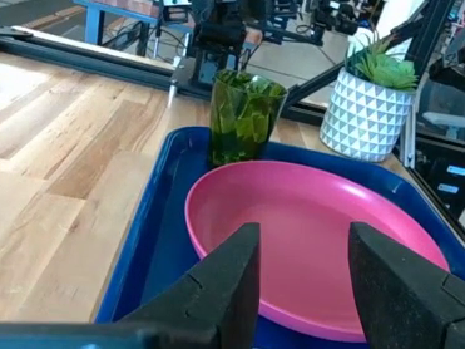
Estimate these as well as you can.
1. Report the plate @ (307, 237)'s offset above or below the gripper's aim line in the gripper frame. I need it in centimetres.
15.3 cm down
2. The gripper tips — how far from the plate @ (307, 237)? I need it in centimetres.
approx 31.7 cm
